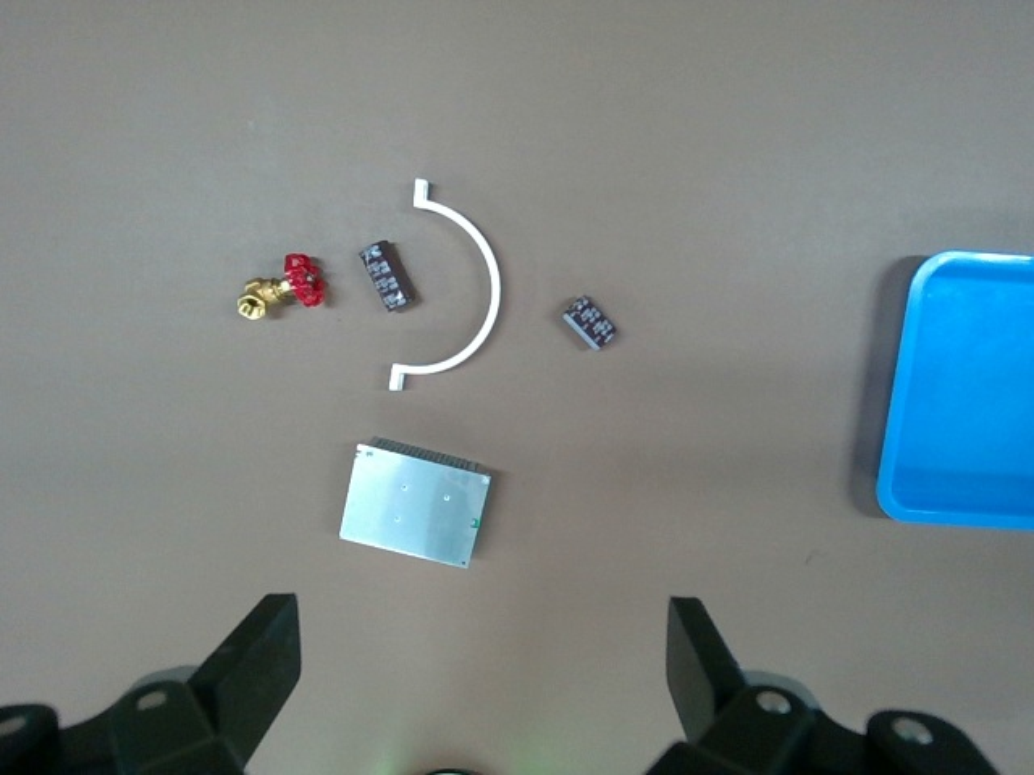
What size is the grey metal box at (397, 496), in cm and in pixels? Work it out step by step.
Real size ≈ 12.9 cm
Edge pixels: (349, 485), (479, 517)
Size in pixels = sqrt((479 - 349)^2 + (517 - 485)^2) = 134 px
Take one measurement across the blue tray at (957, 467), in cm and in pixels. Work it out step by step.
Real size ≈ 26.2 cm
Edge pixels: (955, 252), (955, 523)
Size in pixels = 523 - 252 = 271 px
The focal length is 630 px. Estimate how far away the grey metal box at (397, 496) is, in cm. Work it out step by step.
Depth = focal length * real size / size in pixels = 630 * 12.9 / 134 = 60.6 cm
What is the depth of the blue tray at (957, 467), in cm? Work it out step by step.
Depth = focal length * real size / size in pixels = 630 * 26.2 / 271 = 60.9 cm
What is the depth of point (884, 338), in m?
0.613
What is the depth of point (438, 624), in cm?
66.4
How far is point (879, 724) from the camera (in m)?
0.098
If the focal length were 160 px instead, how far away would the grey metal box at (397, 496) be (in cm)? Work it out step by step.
Depth = focal length * real size / size in pixels = 160 * 12.9 / 134 = 15.4 cm
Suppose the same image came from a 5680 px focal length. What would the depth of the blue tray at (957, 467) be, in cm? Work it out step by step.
Depth = focal length * real size / size in pixels = 5680 * 26.2 / 271 = 549.1 cm
